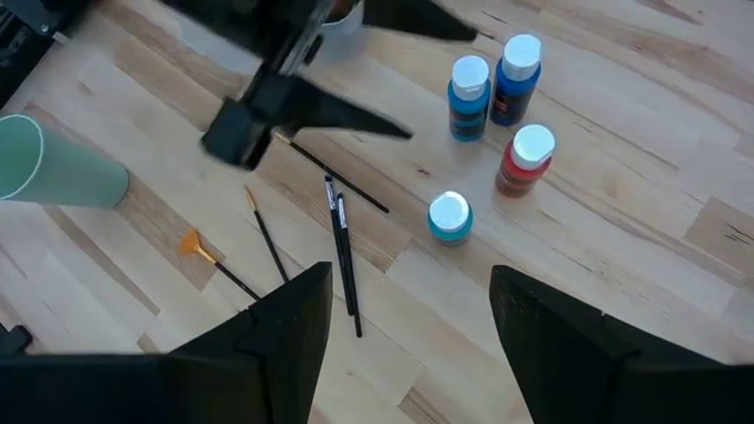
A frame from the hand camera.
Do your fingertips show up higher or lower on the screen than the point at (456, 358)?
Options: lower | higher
higher
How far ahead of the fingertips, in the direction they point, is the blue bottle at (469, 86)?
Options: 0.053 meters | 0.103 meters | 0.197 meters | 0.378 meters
0.197 meters
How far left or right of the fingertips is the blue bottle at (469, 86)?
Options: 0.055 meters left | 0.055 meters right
0.055 meters right
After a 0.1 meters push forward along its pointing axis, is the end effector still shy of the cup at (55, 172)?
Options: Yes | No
Yes
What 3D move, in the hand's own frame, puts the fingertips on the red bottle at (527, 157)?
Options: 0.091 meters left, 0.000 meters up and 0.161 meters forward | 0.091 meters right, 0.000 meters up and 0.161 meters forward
0.091 meters right, 0.000 meters up and 0.161 meters forward
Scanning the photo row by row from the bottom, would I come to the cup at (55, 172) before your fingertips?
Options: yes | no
no
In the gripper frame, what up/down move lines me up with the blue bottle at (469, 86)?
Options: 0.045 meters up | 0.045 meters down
0.045 meters up
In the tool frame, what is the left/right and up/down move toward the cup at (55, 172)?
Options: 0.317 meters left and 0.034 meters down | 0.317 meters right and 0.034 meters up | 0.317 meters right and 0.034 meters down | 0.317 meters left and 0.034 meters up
0.317 meters left and 0.034 meters down
